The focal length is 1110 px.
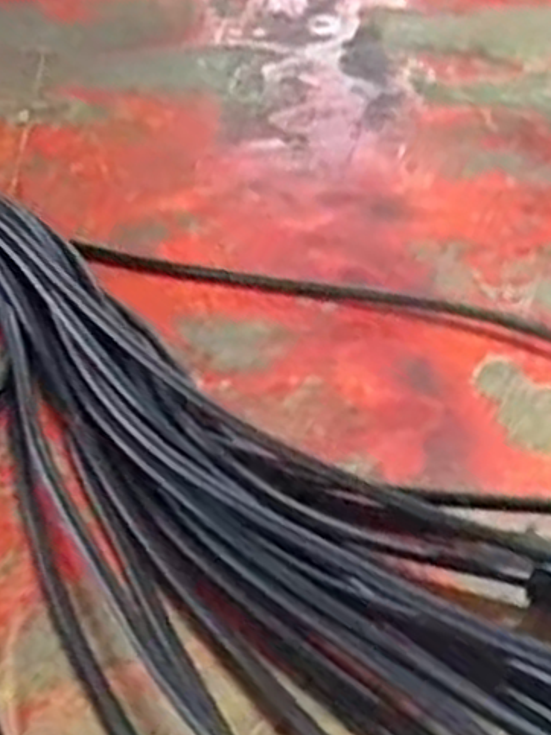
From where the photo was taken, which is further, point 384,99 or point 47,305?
point 384,99

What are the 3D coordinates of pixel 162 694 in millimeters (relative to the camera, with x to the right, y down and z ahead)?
(-50, 145, 493)

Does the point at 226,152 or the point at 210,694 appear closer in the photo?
the point at 210,694

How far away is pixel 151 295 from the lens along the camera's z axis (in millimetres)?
720

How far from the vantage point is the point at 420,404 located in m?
0.64

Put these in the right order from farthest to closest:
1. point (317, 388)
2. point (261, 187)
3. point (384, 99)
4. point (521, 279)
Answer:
point (384, 99), point (261, 187), point (521, 279), point (317, 388)

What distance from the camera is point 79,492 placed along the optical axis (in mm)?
584

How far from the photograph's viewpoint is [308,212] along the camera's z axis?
31.73 inches

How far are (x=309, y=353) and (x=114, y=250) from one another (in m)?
0.17

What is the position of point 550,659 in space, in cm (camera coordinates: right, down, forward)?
(11.2, 12.0, 44.4)

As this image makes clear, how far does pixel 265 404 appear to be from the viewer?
25.28 inches

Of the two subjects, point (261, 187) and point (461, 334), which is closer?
point (461, 334)

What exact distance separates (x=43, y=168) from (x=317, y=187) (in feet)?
0.68

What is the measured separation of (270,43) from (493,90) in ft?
0.70

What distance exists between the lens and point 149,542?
0.56 meters

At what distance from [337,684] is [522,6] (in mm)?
801

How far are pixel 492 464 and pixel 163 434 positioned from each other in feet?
0.58

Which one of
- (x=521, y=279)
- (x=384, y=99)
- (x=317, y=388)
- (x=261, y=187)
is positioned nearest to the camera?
(x=317, y=388)

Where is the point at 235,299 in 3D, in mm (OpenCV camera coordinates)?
(-25, -44, 727)

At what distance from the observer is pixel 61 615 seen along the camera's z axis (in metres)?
0.53

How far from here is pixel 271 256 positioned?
0.76 meters

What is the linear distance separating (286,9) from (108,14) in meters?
0.17

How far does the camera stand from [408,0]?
1.12m
